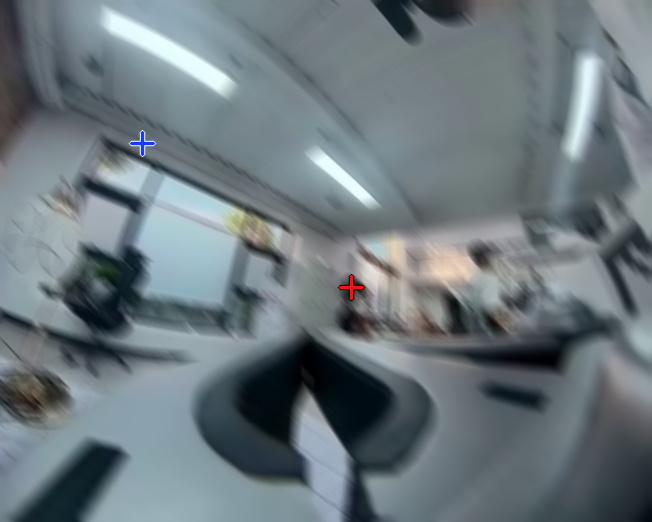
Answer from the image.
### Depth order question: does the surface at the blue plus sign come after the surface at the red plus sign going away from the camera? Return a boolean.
false

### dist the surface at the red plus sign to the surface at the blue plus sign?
4.67 m

